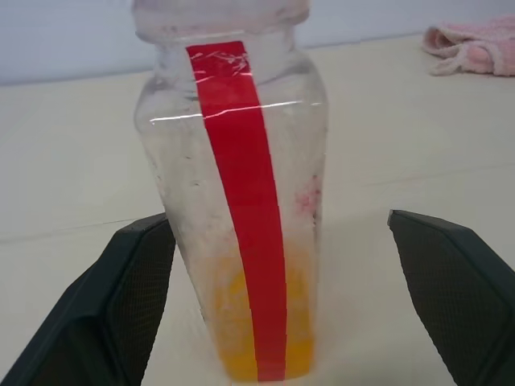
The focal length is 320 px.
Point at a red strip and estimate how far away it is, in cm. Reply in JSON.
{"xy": [228, 94], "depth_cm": 6.5}
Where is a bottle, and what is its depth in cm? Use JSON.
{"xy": [231, 116], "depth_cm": 6.5}
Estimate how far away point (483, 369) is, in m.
0.06
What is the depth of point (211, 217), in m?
0.08
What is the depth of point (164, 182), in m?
0.07
